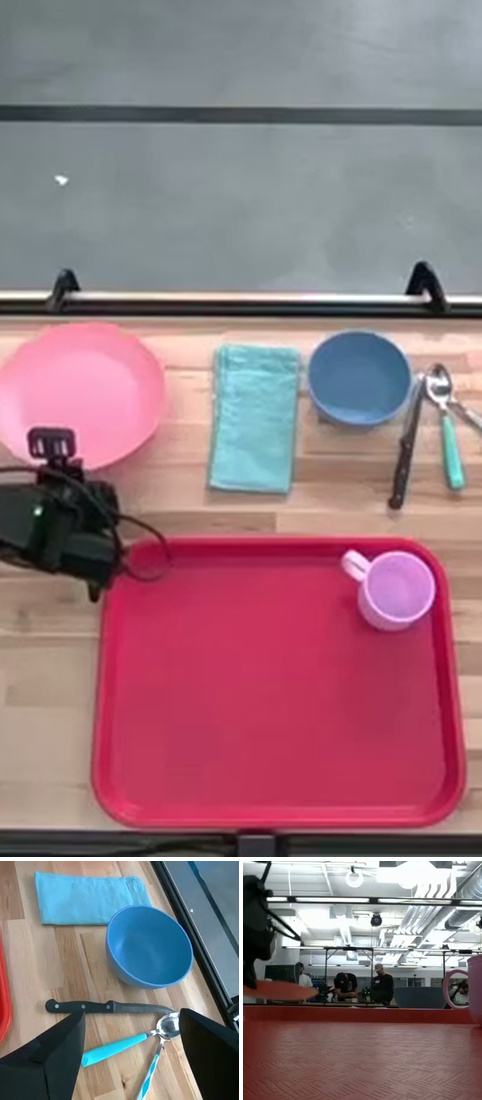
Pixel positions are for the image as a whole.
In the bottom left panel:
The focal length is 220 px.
With the gripper as reference, the black-handled knife @ (107, 1006) sits to the left.
The distance separating the spoon @ (124, 1046) from the fingertips is 23.4 centimeters.
